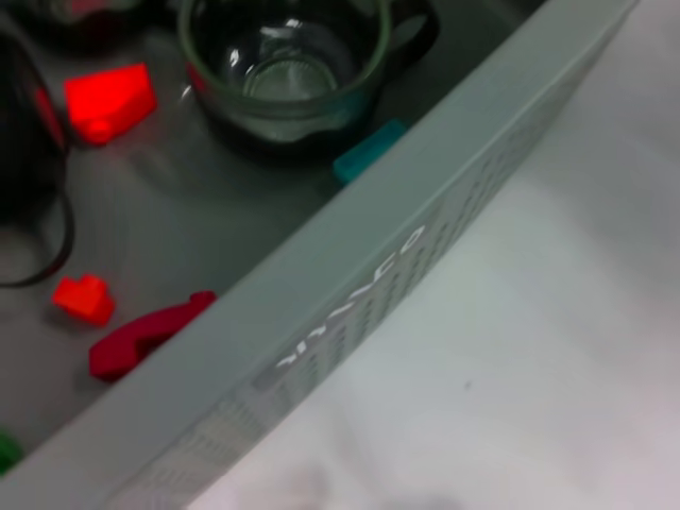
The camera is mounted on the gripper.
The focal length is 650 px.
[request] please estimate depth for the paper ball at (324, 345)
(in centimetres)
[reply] can't see any paper ball
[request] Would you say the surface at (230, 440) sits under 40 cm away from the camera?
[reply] yes
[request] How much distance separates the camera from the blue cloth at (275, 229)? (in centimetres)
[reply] not in frame
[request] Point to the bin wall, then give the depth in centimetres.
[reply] (425, 202), 9.1 cm
